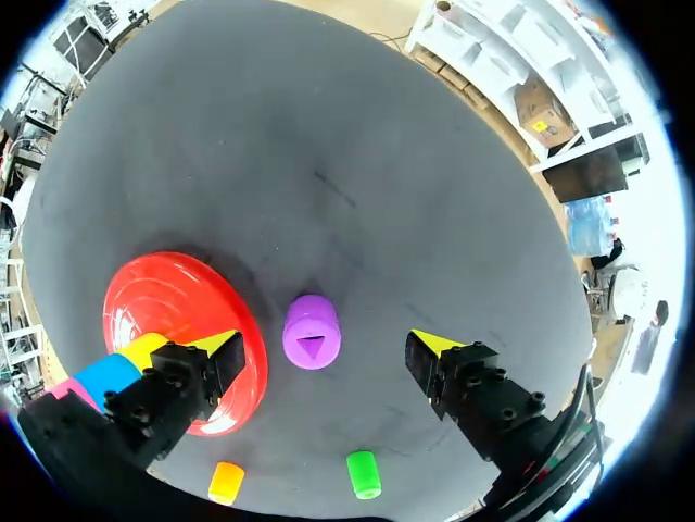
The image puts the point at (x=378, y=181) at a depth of seventeen centimetres.
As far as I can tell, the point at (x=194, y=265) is fifteen centimetres from the camera.
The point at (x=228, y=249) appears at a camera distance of sixteen centimetres.
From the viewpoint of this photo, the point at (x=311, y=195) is seventeen centimetres away.
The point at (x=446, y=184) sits eighteen centimetres from the camera.
